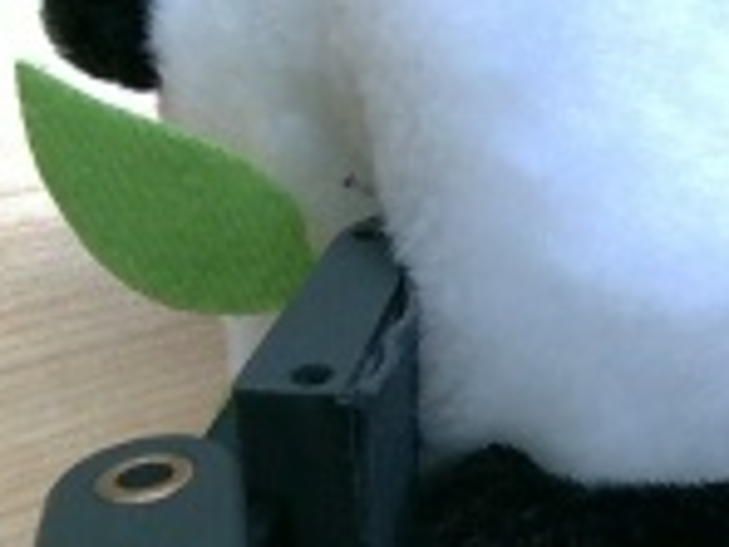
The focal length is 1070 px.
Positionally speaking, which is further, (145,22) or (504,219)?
(145,22)

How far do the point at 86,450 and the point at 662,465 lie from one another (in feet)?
0.32

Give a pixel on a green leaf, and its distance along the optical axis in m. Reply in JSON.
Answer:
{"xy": [160, 204], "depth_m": 0.105}

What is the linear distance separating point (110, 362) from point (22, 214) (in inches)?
1.28

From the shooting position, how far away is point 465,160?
7.9cm

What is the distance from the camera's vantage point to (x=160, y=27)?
0.11 meters

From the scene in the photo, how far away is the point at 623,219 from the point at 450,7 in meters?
0.03

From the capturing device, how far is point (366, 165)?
0.307ft

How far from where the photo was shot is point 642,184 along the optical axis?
3.03 inches

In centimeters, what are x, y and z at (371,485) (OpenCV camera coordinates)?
(0.1, 1.4, 7.4)

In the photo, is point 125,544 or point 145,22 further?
point 145,22

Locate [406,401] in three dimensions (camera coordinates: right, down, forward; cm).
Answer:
(0.3, 1.0, 8.2)

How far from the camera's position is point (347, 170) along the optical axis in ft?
0.32

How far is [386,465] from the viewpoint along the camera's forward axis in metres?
0.08

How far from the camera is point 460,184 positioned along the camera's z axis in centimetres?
7.9

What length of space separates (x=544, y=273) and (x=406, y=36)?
0.087ft

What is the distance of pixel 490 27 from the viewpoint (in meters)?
0.09
